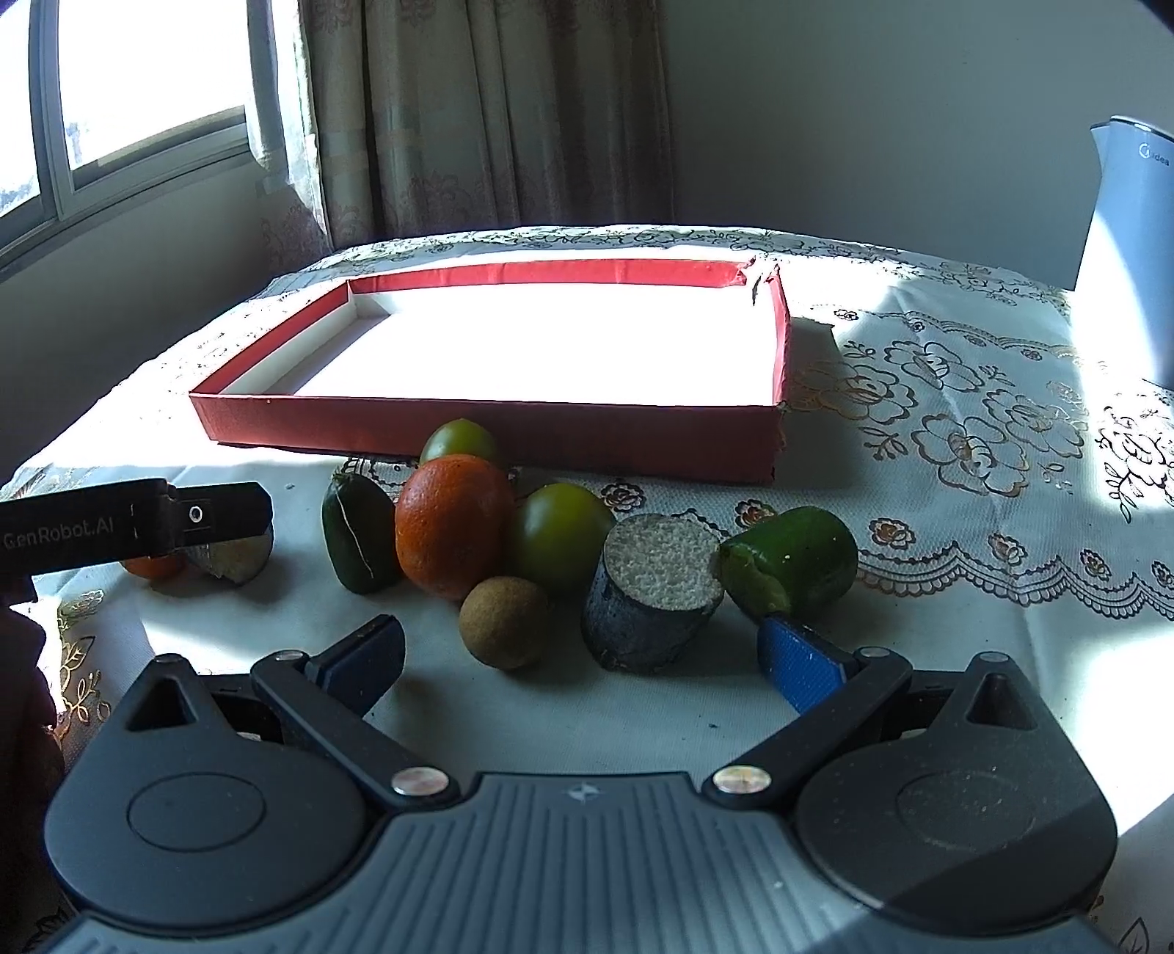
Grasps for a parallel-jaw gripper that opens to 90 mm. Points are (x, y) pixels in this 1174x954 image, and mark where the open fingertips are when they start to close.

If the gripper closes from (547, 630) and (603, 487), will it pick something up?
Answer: No

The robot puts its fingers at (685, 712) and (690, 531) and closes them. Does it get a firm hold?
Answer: Yes

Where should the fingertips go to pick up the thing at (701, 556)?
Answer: [[558, 635], [738, 628]]

